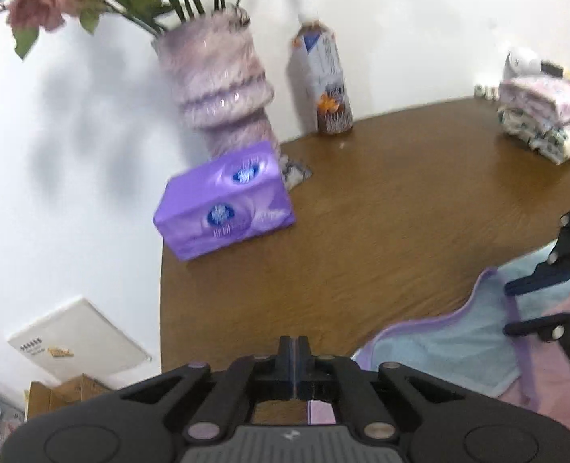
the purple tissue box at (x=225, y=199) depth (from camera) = 278 millimeters
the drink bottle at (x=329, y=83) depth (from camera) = 404 millimeters
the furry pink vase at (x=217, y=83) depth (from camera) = 320 millimeters
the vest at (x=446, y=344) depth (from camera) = 178 millimeters
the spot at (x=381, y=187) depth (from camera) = 333 millimeters
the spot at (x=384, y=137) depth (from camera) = 429 millimeters
